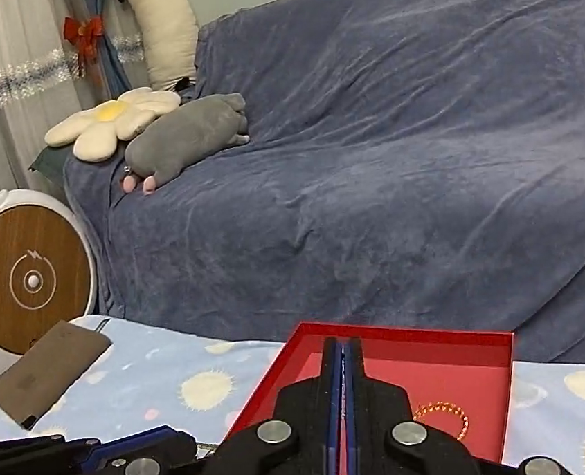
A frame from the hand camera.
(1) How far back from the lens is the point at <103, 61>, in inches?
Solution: roughly 62.7in
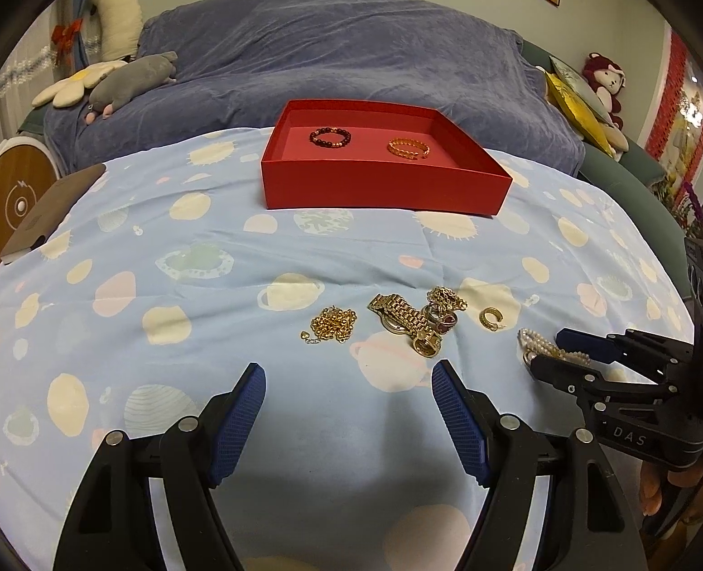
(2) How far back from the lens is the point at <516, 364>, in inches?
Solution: roughly 6.4in
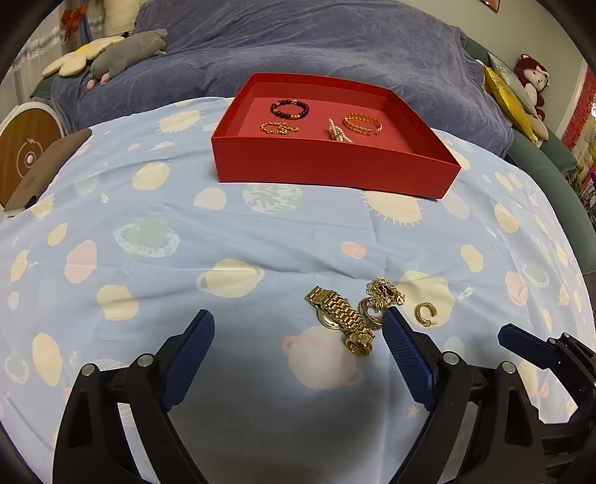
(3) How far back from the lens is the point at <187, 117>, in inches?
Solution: roughly 10.7in
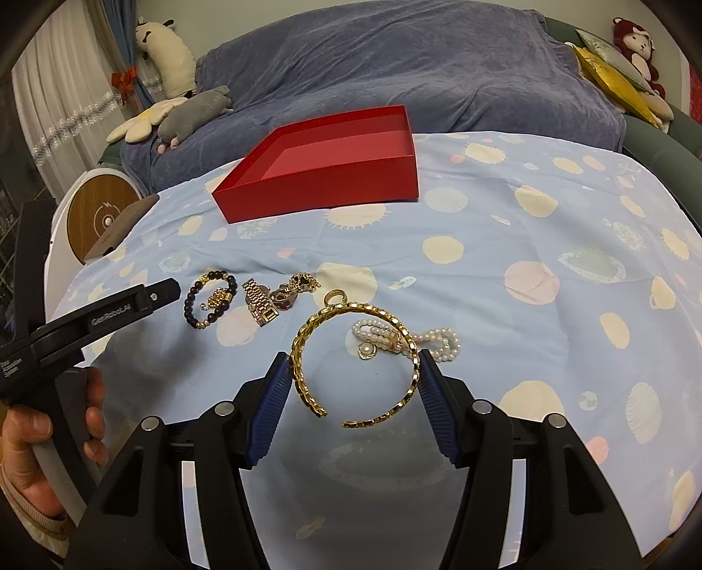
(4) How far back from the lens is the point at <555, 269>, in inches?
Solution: roughly 6.9in
